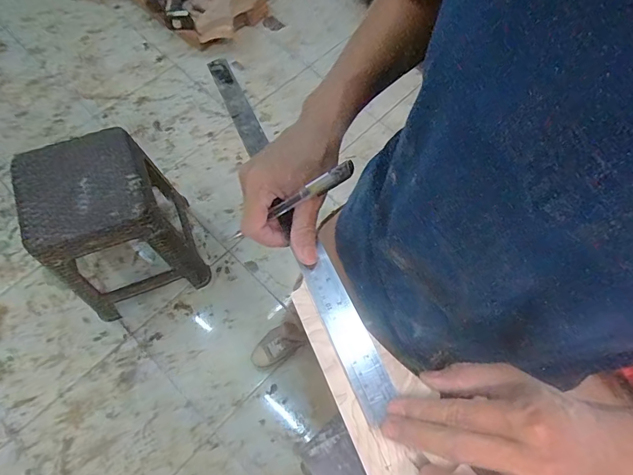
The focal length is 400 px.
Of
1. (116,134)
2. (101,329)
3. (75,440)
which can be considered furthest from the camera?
(101,329)

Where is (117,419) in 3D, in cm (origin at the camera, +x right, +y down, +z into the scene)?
(-56.4, 51.7, 115.3)

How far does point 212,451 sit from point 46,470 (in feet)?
1.434

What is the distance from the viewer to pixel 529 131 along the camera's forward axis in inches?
10.75

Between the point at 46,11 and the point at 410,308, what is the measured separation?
2.113m

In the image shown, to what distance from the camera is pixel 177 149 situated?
4.911 ft

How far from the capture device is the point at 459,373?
0.301 meters

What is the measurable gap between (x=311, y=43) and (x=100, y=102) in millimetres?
891

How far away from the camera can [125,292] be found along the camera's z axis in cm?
116.1

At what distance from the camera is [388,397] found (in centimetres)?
30.3

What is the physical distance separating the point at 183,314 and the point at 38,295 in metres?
0.462

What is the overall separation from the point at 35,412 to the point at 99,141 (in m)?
0.796

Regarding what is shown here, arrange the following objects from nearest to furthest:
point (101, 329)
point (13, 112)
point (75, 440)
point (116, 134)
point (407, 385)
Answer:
point (407, 385), point (116, 134), point (75, 440), point (101, 329), point (13, 112)

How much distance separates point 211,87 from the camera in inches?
62.88

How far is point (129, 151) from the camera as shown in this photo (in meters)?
1.023

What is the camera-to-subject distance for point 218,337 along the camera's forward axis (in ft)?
4.163

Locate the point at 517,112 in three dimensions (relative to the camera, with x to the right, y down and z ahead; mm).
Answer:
(137, -85, 274)

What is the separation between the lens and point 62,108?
1550mm

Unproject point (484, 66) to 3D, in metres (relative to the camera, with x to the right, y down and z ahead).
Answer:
(0.113, -0.115, 0.271)

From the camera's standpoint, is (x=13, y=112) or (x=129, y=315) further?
(x=13, y=112)

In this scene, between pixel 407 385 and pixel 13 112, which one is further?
pixel 13 112

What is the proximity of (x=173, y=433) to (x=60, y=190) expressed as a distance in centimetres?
72.2

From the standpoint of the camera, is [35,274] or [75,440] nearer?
[75,440]
